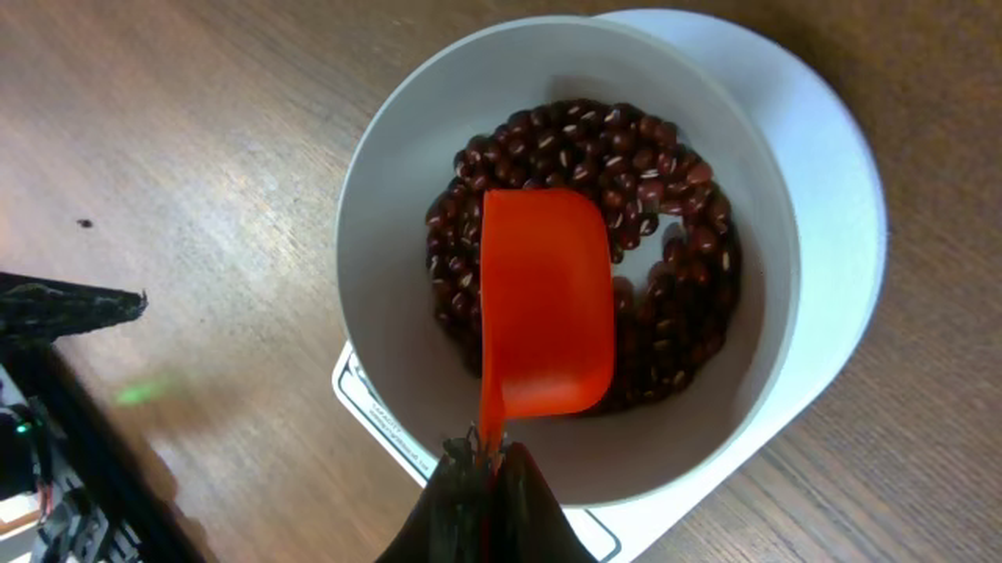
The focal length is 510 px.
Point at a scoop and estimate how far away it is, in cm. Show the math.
Pixel: (544, 243)
Endpoints: (482, 320), (612, 321)
Apparent span = √((612 − 482)² + (321 − 320)²) = 130 px
Actual span ≈ 3.5 cm
Depth = focal length × actual span ÷ apparent span = 510 × 3.5 ÷ 130 = 13.7 cm
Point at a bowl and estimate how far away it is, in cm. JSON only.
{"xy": [464, 107], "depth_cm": 14.8}
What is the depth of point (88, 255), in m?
0.37
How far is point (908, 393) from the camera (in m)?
0.16
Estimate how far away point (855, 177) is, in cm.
13.0
